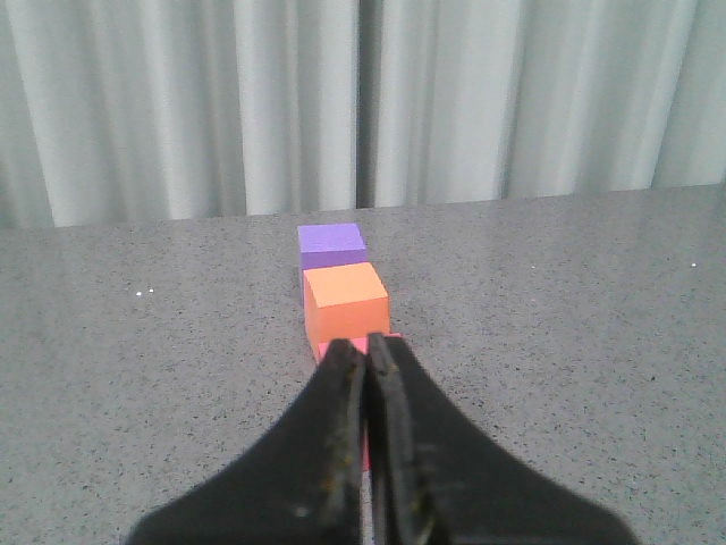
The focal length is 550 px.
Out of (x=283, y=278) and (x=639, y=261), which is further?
(x=639, y=261)

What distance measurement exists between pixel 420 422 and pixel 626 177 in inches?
34.06

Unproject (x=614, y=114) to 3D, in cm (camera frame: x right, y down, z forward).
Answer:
(36.1, -19.2, 81.0)

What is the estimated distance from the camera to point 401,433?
8.2 cm

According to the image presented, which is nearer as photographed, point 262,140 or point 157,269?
point 157,269

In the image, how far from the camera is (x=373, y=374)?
10.7 centimetres

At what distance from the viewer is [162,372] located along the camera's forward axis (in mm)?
447

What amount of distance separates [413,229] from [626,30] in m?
0.399

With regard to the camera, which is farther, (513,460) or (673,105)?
(673,105)

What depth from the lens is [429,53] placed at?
72.1cm

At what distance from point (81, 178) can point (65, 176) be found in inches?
0.71

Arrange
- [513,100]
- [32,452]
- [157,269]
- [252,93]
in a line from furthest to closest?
[513,100], [252,93], [157,269], [32,452]

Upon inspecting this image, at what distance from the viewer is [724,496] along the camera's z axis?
349 millimetres

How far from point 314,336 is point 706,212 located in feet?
1.967

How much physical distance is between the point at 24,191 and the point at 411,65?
50.3 centimetres

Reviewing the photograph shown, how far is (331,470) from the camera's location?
70 millimetres

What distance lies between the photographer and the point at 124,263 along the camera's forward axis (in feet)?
1.984

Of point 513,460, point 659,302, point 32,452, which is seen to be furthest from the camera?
point 659,302

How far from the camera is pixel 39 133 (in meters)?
0.641

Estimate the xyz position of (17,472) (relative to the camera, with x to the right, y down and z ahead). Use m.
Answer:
(-0.221, 0.144, 0.356)

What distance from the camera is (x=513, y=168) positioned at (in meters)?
0.825

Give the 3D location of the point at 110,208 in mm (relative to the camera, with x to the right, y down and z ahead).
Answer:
(-325, -50, 719)

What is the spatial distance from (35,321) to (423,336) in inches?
13.74
